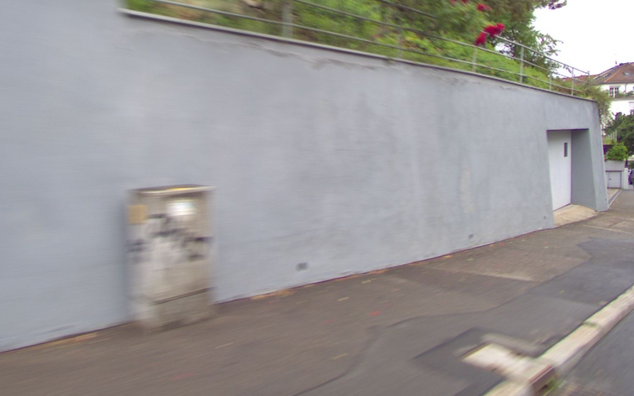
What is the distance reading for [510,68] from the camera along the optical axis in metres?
11.2

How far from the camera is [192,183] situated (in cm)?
438

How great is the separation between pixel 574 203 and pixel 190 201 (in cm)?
1460

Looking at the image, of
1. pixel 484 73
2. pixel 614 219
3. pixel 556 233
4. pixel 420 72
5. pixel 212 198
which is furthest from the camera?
pixel 614 219

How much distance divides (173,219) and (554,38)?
16.9 m

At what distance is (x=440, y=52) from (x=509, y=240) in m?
3.49

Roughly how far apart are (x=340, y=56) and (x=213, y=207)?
266cm

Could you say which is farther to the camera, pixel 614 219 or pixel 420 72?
pixel 614 219

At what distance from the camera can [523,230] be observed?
400 inches

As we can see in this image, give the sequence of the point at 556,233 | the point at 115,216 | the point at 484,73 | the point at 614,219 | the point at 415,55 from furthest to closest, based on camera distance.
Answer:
the point at 614,219 > the point at 556,233 > the point at 484,73 > the point at 415,55 > the point at 115,216

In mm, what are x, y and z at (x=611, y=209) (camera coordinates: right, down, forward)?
(8991, 285, 16679)

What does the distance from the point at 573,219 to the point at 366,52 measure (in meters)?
9.25

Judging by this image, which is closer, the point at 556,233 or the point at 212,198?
the point at 212,198

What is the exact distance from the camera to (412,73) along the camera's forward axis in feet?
24.0

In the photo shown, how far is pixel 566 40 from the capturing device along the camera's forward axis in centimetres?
1705

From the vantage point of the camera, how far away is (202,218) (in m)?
4.07

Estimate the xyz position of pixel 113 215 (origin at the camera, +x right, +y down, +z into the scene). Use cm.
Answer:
(-167, 14, 387)

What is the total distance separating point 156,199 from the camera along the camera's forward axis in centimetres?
373

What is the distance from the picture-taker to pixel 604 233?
1131 cm

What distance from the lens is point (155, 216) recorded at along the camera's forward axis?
3.75 m

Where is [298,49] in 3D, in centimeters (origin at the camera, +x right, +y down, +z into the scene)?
(-22, -163, 552)

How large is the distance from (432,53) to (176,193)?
607 centimetres

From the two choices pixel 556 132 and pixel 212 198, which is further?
pixel 556 132
